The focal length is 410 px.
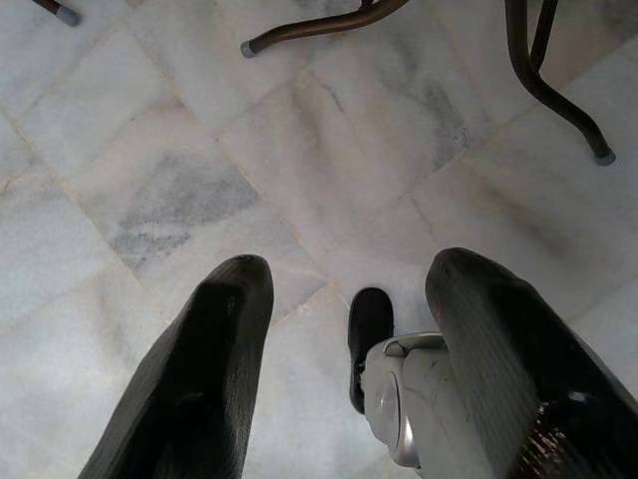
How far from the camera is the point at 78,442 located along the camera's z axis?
2.157 ft

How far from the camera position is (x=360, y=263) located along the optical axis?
66.7cm

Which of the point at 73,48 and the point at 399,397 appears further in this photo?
the point at 73,48

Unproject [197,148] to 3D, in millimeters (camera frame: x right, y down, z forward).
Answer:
(-211, -154, 689)

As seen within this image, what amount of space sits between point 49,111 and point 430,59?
66.5cm

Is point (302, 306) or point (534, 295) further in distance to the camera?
point (302, 306)

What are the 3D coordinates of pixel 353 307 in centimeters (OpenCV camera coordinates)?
(5.0, 11.1, 65.2)

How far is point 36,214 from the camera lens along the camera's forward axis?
688 mm

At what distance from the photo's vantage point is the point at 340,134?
0.686 meters

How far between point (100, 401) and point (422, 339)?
1.942 feet

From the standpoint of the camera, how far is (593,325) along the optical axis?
2.126 ft

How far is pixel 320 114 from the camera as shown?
69.0cm

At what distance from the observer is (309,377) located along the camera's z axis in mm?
652

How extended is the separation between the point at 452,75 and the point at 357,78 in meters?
0.161

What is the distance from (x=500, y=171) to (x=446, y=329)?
64.9cm

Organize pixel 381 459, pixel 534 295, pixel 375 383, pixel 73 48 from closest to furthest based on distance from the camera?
pixel 534 295 → pixel 375 383 → pixel 381 459 → pixel 73 48

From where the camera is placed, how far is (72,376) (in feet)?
2.183

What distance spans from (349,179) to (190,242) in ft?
0.934

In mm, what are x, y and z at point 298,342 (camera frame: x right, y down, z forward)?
(-38, 168, 658)

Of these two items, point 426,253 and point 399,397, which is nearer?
point 399,397

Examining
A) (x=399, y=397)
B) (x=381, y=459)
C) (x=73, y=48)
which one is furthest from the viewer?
(x=73, y=48)

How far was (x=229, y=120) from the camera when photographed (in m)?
0.692

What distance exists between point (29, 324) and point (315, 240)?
498mm
